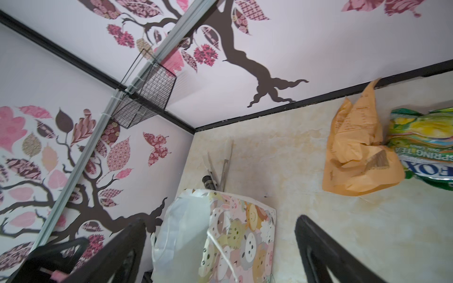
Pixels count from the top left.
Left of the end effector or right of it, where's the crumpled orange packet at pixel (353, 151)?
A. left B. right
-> B
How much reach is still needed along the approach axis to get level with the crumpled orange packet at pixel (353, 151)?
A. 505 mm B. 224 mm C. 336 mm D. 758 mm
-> B
